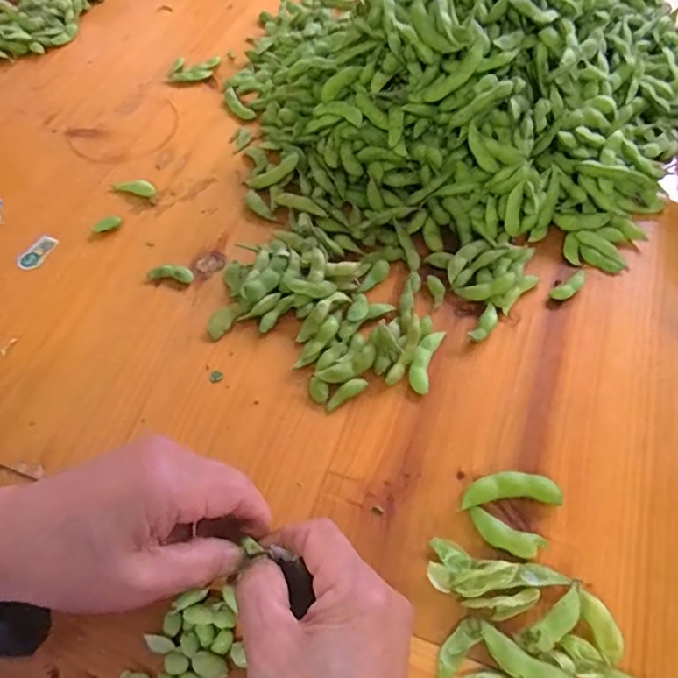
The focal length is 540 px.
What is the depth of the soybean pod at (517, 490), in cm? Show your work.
Opposite edges: (462, 495), (561, 490)
Real size ≈ 5.9 cm
Size in pixels = √((561 − 462)² + (495 − 490)²) = 99 px
Depth = focal length × real size ÷ size in pixels = 540 × 5.9 ÷ 99 = 32.2 cm
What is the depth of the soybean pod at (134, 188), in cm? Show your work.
Opposite edges: (113, 185), (156, 195)
Real size ≈ 3.7 cm
Size in pixels = √((156 − 113)² + (195 − 185)²) = 44 px
Depth = focal length × real size ÷ size in pixels = 540 × 3.7 ÷ 44 = 45.4 cm
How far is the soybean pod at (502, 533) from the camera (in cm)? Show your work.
Opposite edges: (467, 509), (544, 546)
Real size ≈ 4.9 cm
Size in pixels = √((544 − 467)² + (546 − 509)²) = 85 px
Depth = focal length × real size ÷ size in pixels = 540 × 4.9 ÷ 85 = 31.1 cm
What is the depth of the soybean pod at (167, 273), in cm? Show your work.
Opposite edges: (147, 273), (194, 278)
Real size ≈ 3.6 cm
Size in pixels = √((194 − 147)² + (278 − 273)²) = 47 px
Depth = focal length × real size ÷ size in pixels = 540 × 3.6 ÷ 47 = 41.4 cm
